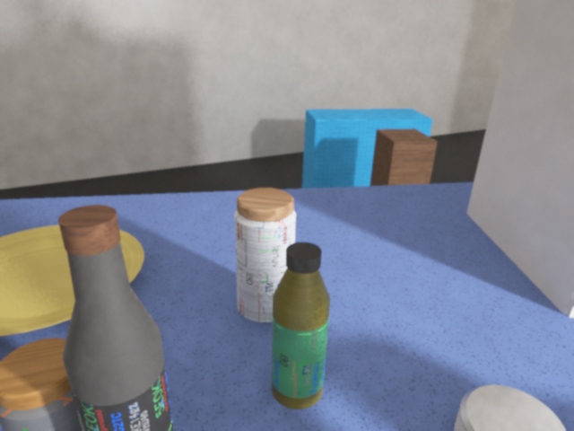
Operator: Depth to point (528, 322), please. Answer in centimeters.
Robot: Point (528, 322) appears at a camera distance of 51.9 cm.
Operator: Tell me if point (209, 427) is farther away than point (162, 395). (yes/no)
Robot: Yes
Operator: Distance from camera to the jar located at (37, 389): does it exceed 15 cm? (yes/no)
Robot: Yes
Operator: Say the depth of the bottle located at (300, 329). Answer in centimeters.
Robot: From the lens, the bottle located at (300, 329) is about 35.5 cm away.
Operator: Would point (32, 396) be more than 38 cm from the camera in this shot? (yes/no)
Robot: No
Operator: Between point (113, 356) and point (557, 337), which is at greater depth?
Robot: For point (113, 356) versus point (557, 337), the deeper object is point (557, 337).
Operator: What is the distance between the camera and point (11, 378) in centimeters?
Robot: The depth of point (11, 378) is 30.3 cm.
